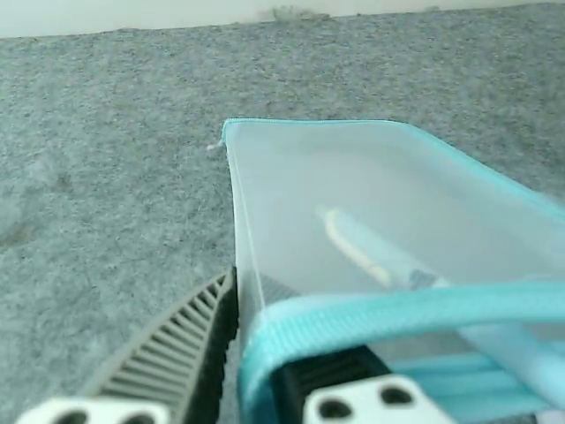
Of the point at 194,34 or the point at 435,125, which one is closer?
the point at 435,125

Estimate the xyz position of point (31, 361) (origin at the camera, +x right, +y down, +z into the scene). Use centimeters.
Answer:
(-11.8, 7.0, 18.9)

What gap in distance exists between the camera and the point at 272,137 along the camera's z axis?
0.28 meters

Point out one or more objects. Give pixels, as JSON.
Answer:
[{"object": "pouch wall", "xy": [353, 185]}]

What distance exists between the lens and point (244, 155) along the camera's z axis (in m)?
0.26

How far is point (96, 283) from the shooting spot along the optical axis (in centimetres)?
21.5

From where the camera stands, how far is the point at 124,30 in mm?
403

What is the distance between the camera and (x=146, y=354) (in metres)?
0.09

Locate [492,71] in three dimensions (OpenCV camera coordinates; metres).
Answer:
(0.179, -0.121, 0.340)

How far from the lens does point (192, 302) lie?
0.352 feet

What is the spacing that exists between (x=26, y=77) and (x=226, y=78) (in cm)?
17.8

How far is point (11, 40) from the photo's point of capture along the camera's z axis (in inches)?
15.65

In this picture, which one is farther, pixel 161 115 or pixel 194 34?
pixel 194 34

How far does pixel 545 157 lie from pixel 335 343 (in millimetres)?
254

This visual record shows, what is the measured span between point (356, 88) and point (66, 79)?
249 mm

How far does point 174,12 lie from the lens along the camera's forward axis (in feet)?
1.31

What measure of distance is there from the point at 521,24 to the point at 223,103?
308 mm

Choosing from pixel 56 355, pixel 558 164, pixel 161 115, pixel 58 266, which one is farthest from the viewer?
pixel 161 115
